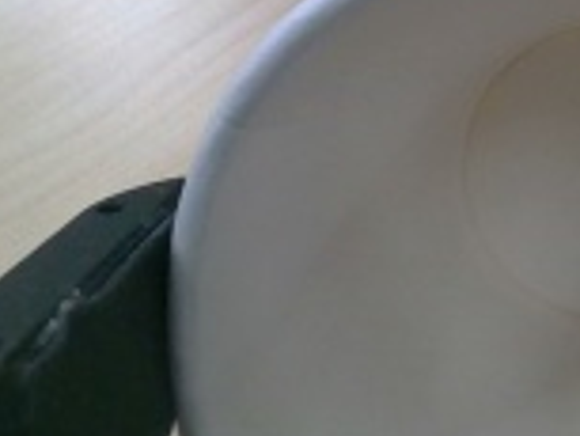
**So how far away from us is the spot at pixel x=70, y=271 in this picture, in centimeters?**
About 7.8 centimeters.

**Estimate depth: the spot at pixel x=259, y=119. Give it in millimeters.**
About 81 millimeters.

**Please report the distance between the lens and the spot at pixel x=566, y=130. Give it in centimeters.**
About 10.7 centimeters.

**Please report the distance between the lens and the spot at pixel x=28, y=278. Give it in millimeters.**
About 78 millimeters.

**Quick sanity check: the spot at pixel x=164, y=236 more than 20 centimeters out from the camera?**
No.

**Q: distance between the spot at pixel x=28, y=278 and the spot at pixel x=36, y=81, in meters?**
About 0.226 meters.

